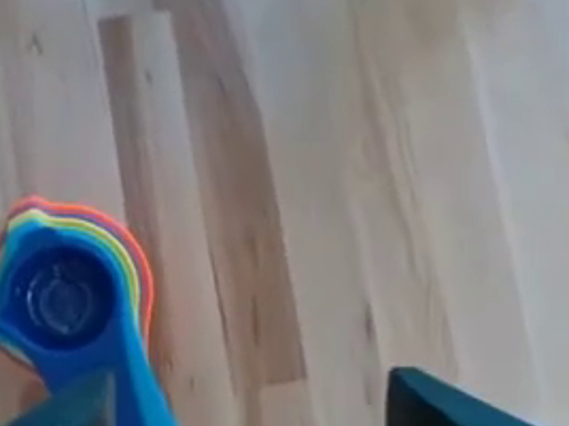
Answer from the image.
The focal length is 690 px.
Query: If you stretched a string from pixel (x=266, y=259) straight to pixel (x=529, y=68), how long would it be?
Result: 20.8 centimeters
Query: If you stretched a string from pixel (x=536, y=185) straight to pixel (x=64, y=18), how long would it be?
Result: 30.3 centimeters
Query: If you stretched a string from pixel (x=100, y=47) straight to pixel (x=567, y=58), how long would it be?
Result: 29.2 centimeters
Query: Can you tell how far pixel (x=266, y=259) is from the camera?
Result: 40.2 centimeters
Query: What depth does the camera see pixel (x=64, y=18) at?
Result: 41.1 centimeters
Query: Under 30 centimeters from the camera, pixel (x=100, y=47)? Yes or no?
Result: No
